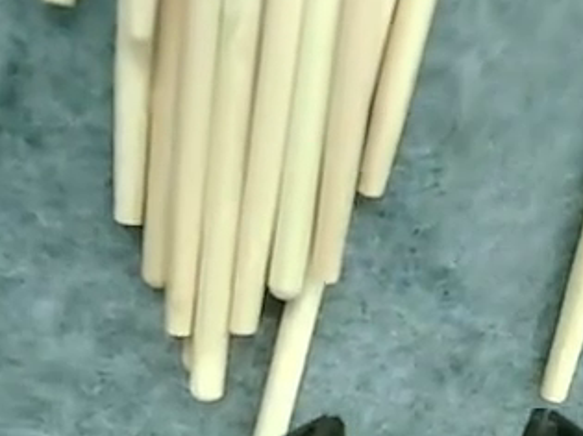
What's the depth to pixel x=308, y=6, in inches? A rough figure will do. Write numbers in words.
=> Five inches
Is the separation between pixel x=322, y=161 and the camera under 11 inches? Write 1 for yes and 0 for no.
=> 1
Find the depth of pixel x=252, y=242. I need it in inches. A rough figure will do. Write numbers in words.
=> Five inches
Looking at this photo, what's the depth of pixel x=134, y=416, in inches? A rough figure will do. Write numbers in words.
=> Six inches
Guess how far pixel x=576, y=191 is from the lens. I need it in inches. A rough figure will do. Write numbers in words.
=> Five inches
